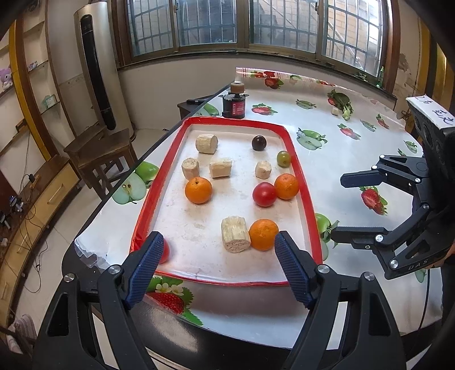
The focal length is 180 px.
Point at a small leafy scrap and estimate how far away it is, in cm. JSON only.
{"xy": [341, 107], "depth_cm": 50.8}
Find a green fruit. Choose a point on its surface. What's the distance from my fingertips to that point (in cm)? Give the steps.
Where the fingertips would meet: pixel (218, 232), depth ≈ 13.1 cm
Green fruit: pixel (283, 158), depth ≈ 27.7 cm
Ahead = object depth - fingertip depth = 27.7 - 13.1 = 14.6 cm
Right of the fingertips ≈ 10.9 cm
Down from the fingertips ≈ -8.1 cm
Distance = sqrt(ahead^2 + right^2 + down^2) = sqrt(14.6^2 + 10.9^2 + (-8.1)^2) = 19.9 cm
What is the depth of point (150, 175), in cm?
27.3
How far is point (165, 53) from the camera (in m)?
1.329
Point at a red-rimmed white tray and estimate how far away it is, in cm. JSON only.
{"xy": [301, 182], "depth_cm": 23.5}
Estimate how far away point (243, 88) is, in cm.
37.3
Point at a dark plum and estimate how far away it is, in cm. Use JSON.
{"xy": [258, 142], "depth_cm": 30.4}
